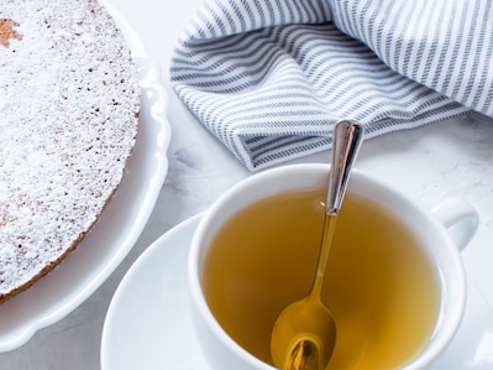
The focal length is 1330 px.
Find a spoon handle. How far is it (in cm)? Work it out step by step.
Pixel: (342, 161)
Edges: (331, 214), (351, 121)
Span in the image = sqrt((351 - 331)**2 + (214 - 121)**2) = 95 px
Actual span ~ 3.4 cm
Depth = focal length * actual span / span in the image = 1330 * 3.4 / 95 = 47.6 cm
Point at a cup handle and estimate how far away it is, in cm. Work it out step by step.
Pixel: (457, 219)
Edges: (446, 199), (470, 240)
Span in the image = sqrt((470 - 446)**2 + (240 - 199)**2) = 48 px
Actual span ~ 1.7 cm
Depth = focal length * actual span / span in the image = 1330 * 1.7 / 48 = 47.1 cm
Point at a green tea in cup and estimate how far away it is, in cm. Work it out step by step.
Pixel: (352, 280)
Edges: (209, 250), (436, 309)
Span in the image = sqrt((436 - 209)**2 + (309 - 250)**2) = 235 px
Actual span ~ 8.7 cm
Depth = focal length * actual span / span in the image = 1330 * 8.7 / 235 = 49.2 cm
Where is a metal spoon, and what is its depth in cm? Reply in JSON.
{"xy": [310, 313], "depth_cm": 49.4}
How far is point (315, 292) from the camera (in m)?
0.491
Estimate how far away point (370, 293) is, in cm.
49.4
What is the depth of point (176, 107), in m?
0.651
